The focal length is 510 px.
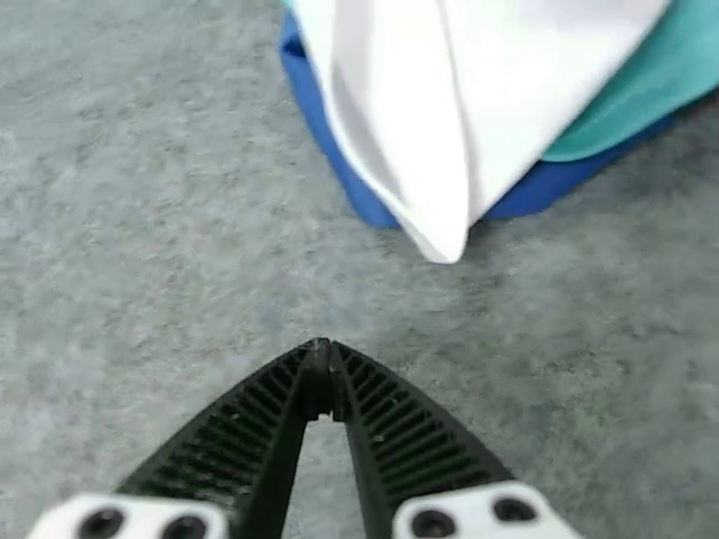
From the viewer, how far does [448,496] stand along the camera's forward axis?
76 mm

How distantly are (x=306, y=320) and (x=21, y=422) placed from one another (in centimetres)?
9.3

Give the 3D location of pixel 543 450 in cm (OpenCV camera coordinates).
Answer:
(5.4, 5.1, 14.1)

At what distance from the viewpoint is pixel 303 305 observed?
15.9 cm

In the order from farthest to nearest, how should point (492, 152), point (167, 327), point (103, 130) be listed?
point (103, 130) > point (167, 327) > point (492, 152)

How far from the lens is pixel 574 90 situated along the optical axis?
0.419 ft

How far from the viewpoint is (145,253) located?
0.557ft

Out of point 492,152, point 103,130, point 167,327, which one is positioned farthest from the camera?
point 103,130

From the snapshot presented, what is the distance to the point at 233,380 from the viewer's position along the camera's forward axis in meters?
0.155

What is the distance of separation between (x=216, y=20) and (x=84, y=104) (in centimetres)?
5.8

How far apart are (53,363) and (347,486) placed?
0.100 metres

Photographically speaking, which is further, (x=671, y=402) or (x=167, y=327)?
(x=167, y=327)

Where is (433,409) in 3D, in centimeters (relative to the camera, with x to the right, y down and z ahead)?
(1.7, 2.9, 10.1)

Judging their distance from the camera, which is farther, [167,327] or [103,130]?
[103,130]

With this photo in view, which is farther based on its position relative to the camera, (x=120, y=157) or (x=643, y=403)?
(x=120, y=157)

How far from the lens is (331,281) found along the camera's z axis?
0.160m

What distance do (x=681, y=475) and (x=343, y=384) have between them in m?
0.097

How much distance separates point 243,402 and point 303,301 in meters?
0.059

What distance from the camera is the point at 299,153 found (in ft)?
0.570

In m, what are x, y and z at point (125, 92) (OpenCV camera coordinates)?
(-0.082, -0.063, 0.190)

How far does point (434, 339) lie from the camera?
5.97 inches

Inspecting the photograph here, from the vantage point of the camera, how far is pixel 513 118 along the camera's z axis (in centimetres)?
13.2

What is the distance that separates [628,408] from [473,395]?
4.2 cm
